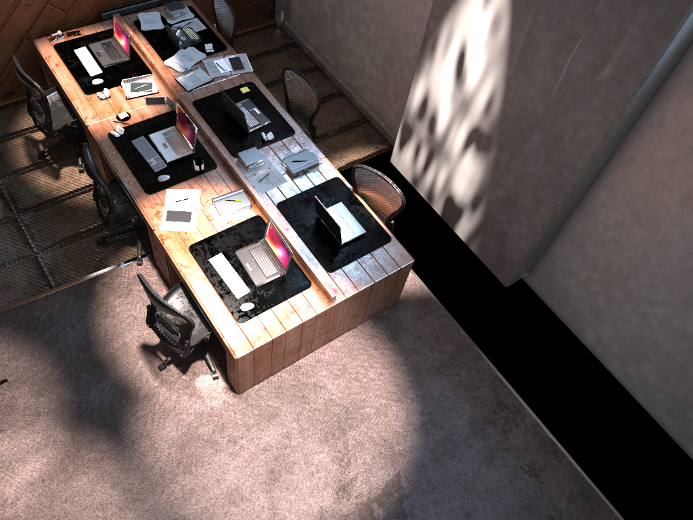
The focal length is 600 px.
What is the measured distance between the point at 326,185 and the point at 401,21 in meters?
1.91

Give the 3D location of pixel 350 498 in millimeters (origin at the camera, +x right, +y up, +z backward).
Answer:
(34, -1869, -4701)

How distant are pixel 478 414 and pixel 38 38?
5.74m

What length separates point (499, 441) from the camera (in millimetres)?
5113

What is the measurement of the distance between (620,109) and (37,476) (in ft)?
16.2

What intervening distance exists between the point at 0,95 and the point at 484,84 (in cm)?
506

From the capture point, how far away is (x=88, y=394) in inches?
192

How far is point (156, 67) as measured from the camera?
5.95 meters

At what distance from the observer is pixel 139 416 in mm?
4845

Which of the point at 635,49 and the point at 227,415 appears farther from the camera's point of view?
the point at 227,415

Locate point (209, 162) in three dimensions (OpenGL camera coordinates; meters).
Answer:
(-1.25, 0.89, -5.46)

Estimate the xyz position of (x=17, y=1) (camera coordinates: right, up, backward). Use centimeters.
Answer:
(-319, 250, -581)

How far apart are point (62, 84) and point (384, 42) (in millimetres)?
3243

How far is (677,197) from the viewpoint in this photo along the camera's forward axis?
4.31 m

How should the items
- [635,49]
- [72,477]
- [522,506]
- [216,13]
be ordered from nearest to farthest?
[635,49], [72,477], [522,506], [216,13]

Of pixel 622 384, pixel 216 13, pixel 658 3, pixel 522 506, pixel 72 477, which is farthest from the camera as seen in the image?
pixel 216 13

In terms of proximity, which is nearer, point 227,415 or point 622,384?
point 227,415

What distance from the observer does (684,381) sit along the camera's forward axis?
16.3 ft

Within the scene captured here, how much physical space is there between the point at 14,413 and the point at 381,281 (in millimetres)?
3101

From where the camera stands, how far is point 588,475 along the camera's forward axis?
5067 millimetres

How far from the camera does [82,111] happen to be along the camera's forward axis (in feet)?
18.4

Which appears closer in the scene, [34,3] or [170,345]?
[170,345]

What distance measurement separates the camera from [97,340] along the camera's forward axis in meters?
5.16
